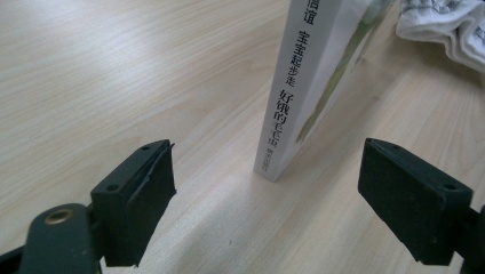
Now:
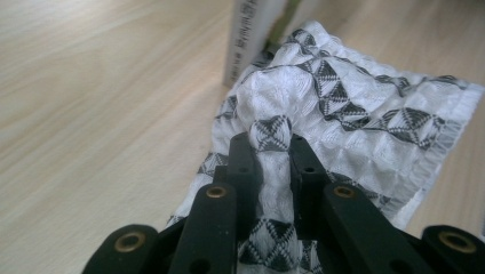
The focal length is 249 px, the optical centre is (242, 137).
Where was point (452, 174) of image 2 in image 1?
out of view
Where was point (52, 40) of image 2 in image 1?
[101, 129]
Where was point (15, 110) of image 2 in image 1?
[61, 198]
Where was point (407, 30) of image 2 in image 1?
[446, 105]
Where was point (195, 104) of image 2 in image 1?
[225, 193]
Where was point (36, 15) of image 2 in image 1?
[91, 106]
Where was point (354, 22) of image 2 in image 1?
[387, 99]
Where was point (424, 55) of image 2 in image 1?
[470, 132]
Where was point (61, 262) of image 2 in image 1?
out of view
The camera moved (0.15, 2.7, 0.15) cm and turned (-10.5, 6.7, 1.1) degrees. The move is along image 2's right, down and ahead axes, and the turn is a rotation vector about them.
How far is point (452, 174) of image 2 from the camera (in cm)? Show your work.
Same point in image 1: out of view, so can't triangulate
Depth: about 17.0 cm
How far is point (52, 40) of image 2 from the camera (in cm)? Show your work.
Same point in image 1: (101, 129)
Lens distortion: small
With the camera's turn undone = (101, 129) rotated by (10.5, -6.7, -1.1) degrees = (55, 83)
Parallax in y = 83 - 40 = 43 px
Pixels from centre = 83 - 137 = -54 px
Depth = (focal length * move down - pixels from centre * move ahead) / parallax = (249 * 2.7 - (-54) * 0.15) / 43 = (672.3 - (-8.1)) / 43 = 680.4 / 43 = 15.8 cm
